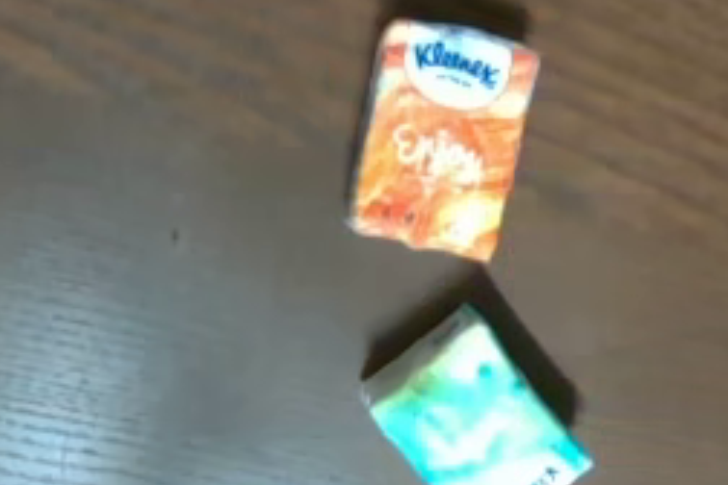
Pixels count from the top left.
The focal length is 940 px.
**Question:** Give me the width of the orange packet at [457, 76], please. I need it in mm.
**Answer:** Maybe 52 mm.

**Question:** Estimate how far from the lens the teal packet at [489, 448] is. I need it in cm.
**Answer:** Roughly 33.5 cm from the viewpoint.

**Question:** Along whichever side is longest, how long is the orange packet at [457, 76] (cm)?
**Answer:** That's around 7.5 cm.

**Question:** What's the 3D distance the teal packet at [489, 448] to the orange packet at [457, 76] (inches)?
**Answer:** My estimate is 5.2 in.

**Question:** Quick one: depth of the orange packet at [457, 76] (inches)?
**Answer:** Approximately 12.2 in.

